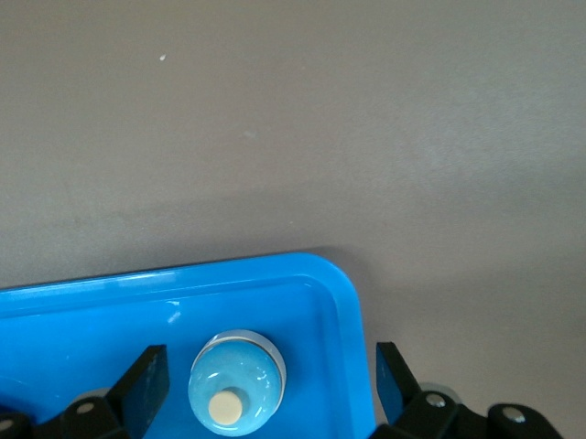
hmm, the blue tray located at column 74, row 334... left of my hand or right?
left
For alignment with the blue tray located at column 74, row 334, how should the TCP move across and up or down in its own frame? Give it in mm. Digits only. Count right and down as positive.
[-146, 31]
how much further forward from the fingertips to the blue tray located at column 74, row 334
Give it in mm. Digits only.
85
